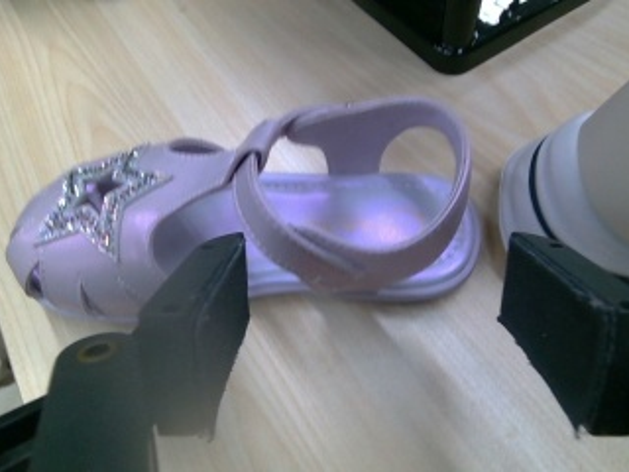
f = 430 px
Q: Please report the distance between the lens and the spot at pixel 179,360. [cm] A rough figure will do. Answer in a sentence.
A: Looking through the camera, the spot at pixel 179,360 is about 7 centimeters away.
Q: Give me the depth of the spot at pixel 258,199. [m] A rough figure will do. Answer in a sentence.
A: The z-distance from the camera to the spot at pixel 258,199 is 0.12 meters.
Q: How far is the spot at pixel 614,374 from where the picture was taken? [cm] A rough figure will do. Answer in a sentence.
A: The spot at pixel 614,374 is at a depth of 7 centimeters.
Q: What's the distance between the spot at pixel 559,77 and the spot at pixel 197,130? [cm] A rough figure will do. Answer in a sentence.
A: distance from the spot at pixel 559,77 to the spot at pixel 197,130 is roughly 18 centimeters
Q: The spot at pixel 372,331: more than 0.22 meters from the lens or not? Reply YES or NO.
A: NO
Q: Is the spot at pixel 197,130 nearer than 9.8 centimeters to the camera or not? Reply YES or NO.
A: NO
